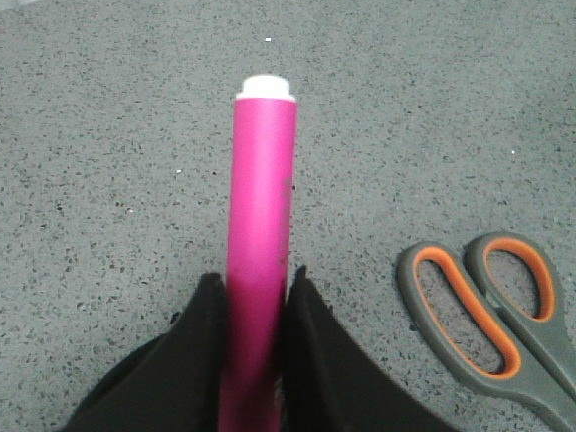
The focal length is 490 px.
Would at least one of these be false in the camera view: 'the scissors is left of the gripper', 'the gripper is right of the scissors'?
Yes

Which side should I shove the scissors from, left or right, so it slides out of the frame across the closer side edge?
Left

